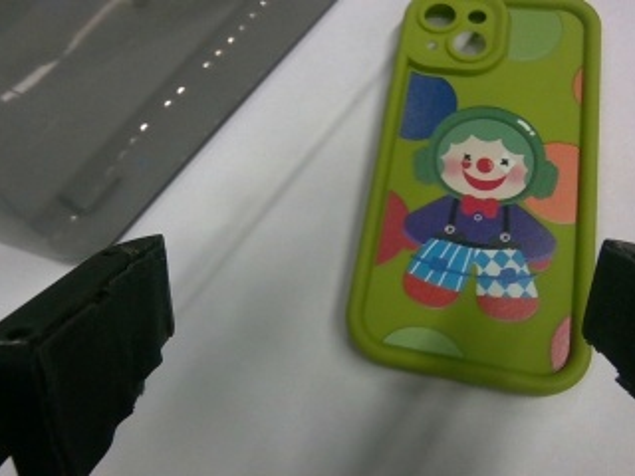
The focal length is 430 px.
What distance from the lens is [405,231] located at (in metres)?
0.144

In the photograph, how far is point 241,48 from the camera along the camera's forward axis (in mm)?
192

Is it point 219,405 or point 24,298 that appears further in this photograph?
point 24,298

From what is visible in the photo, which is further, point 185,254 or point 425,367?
point 185,254

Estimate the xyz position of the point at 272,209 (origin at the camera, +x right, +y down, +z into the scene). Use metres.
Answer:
(-0.017, -0.011, 0.166)

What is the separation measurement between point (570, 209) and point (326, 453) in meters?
0.112

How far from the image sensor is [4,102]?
203 mm

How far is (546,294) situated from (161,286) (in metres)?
0.112

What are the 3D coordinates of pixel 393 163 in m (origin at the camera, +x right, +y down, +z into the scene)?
(0.027, -0.026, 0.152)

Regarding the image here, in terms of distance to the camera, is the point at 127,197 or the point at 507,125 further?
the point at 127,197

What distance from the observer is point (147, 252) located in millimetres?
83

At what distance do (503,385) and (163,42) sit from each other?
19.9cm

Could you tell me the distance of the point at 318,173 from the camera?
0.551 ft

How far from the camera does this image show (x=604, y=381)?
130 mm

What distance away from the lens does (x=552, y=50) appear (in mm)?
157

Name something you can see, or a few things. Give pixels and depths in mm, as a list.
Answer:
- box (66, 110): 196 mm
- case (477, 189): 144 mm

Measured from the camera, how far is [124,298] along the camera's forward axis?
0.075m

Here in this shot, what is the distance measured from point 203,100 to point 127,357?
137mm
